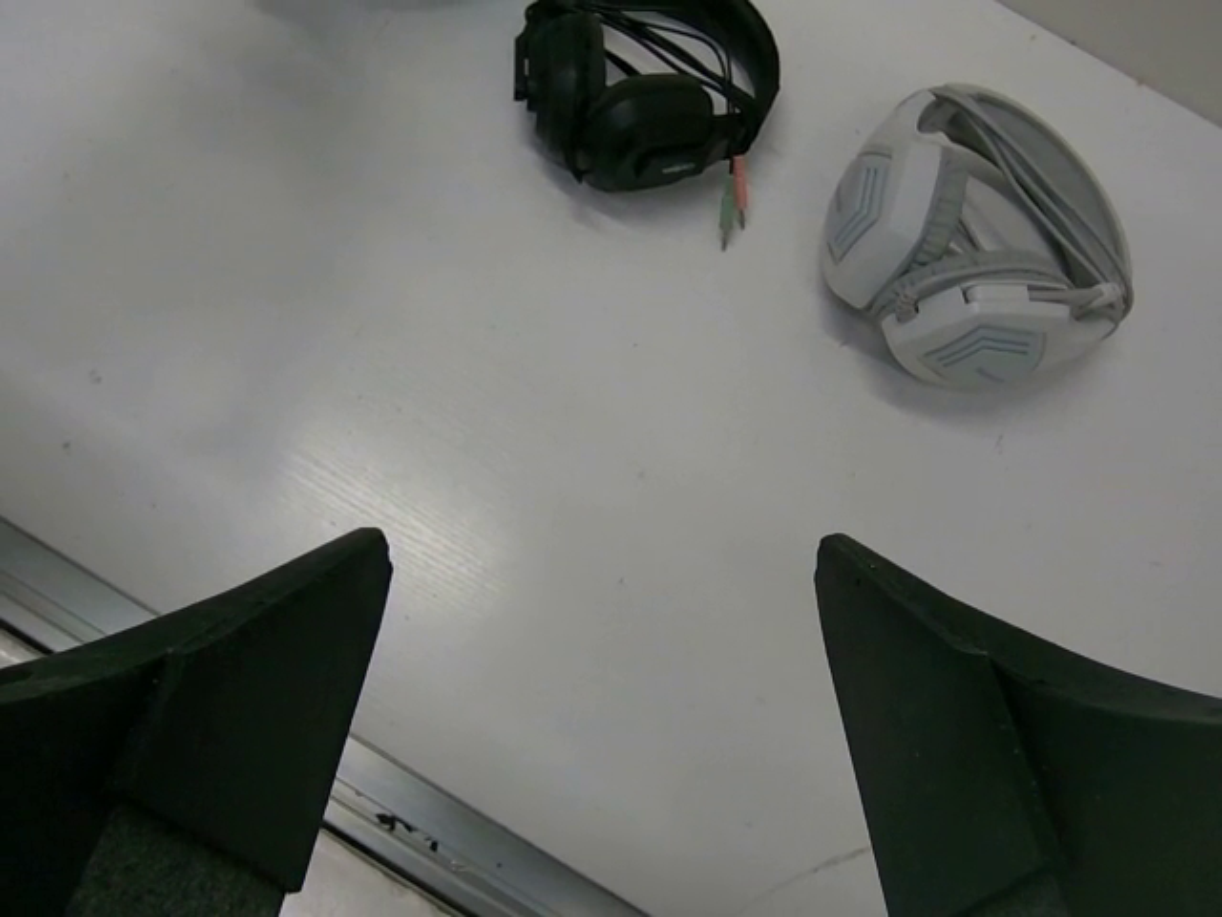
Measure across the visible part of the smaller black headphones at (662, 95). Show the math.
Actual size ≈ 16.7 cm
Endpoints: (516, 95), (776, 95)
Size in pixels = 776 - 516 = 260 px
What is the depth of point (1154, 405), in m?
0.502
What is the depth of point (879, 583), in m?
0.113
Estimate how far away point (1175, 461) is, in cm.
49.1
